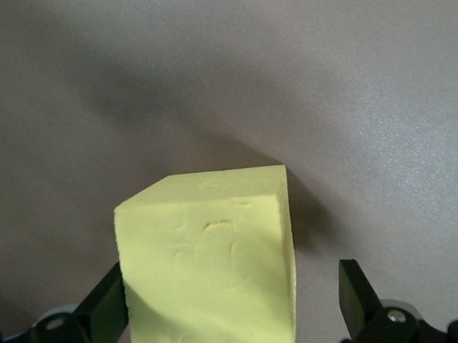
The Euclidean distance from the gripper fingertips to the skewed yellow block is 2.0 in.
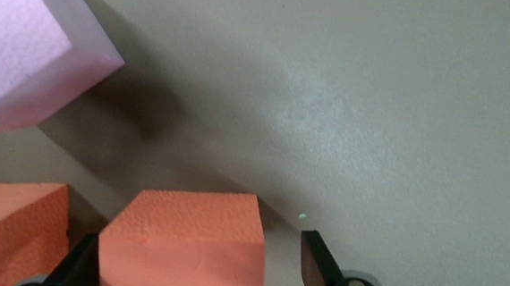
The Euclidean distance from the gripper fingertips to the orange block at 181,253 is 1.6 in.
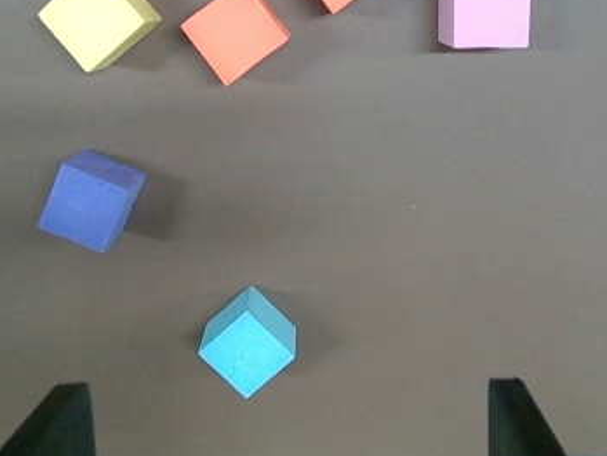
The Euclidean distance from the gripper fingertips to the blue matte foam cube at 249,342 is 17.1 in.
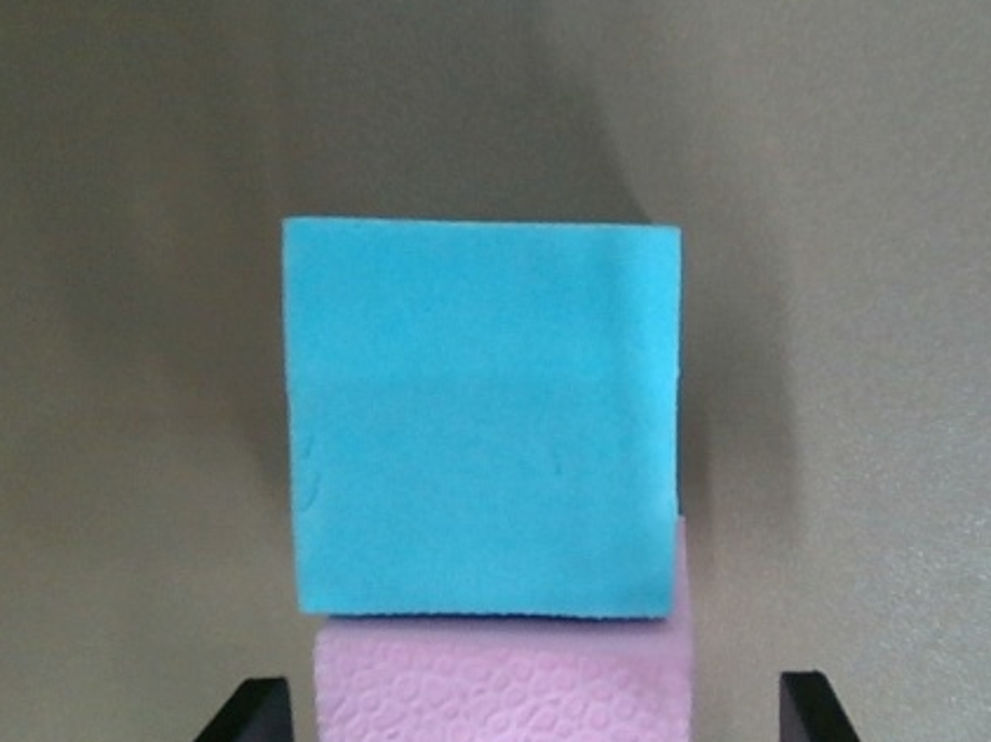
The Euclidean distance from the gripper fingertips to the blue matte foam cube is 2.6 in.
